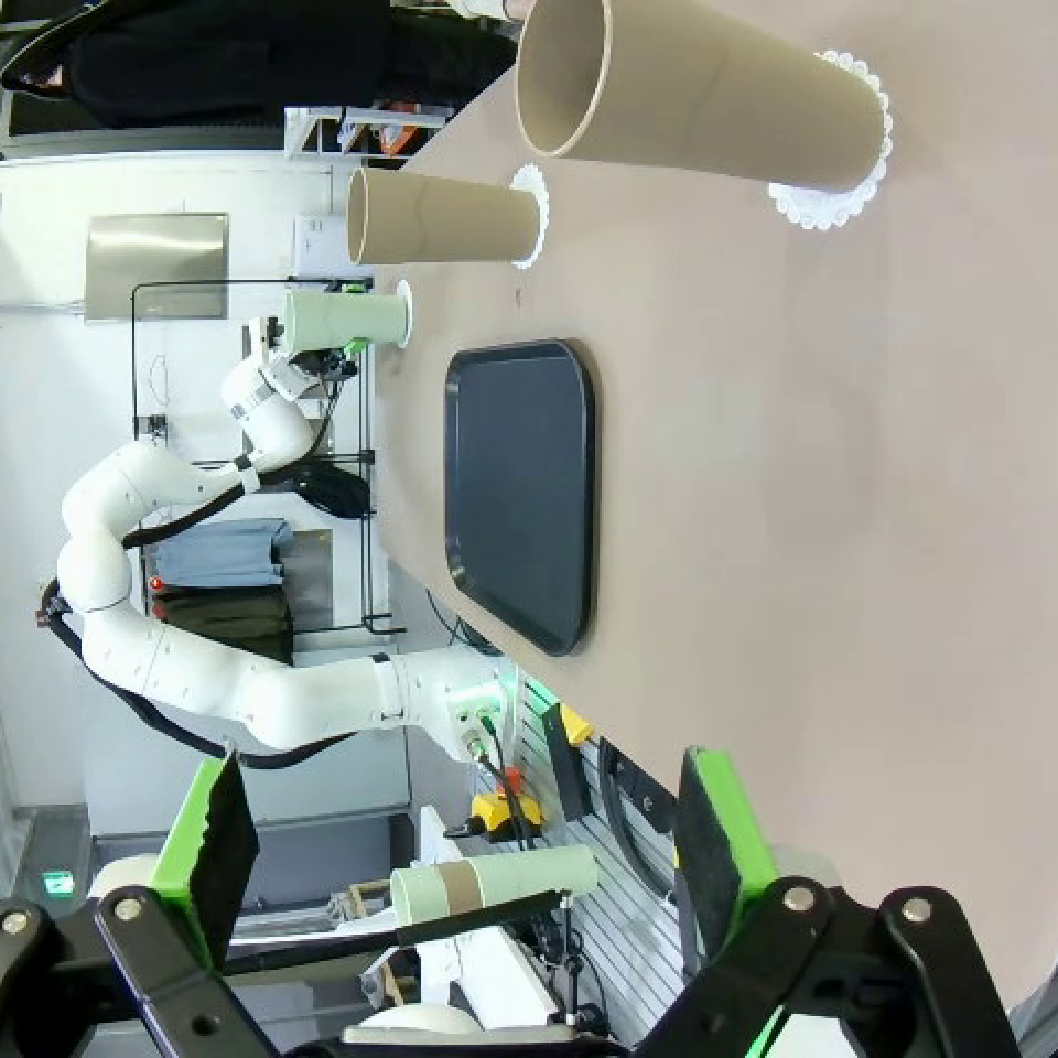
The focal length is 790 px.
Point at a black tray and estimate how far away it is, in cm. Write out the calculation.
Position in the image: (519, 441)
Opposite edges: (520, 344), (520, 631)
Size in pixels = 631 - 344 = 287 px
Actual size ≈ 26.6 cm
Distance = focal length * actual size / size in pixels = 790 * 26.6 / 287 = 73.2 cm
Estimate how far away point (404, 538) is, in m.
1.146
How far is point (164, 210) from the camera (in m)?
3.949
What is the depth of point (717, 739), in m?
0.470
